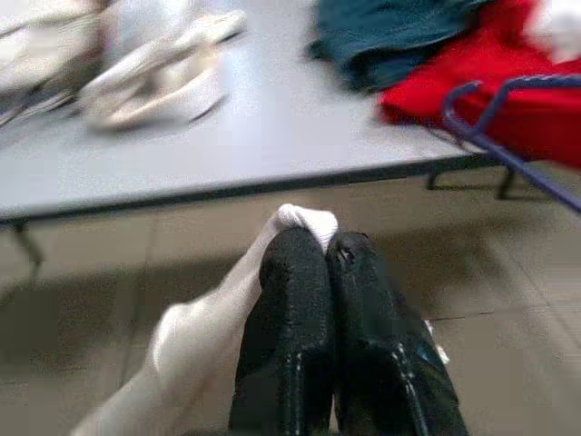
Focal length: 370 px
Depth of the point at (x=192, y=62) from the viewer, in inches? 12.9 inches.
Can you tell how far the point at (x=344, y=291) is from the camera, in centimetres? 6.9 centimetres.
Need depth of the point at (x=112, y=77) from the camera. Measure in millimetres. 323 millimetres.
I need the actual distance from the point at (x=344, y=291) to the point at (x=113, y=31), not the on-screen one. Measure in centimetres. 38.8 centimetres.
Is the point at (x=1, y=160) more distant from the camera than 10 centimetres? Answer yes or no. Yes.
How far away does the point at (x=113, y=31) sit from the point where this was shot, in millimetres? 352 millimetres.
